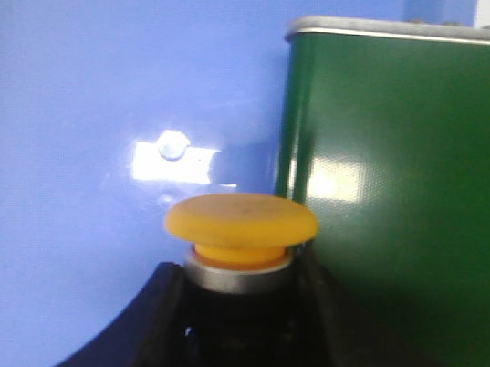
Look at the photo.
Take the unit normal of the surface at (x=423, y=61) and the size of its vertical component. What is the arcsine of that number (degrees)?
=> 88 degrees
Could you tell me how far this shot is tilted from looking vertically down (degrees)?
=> 3 degrees
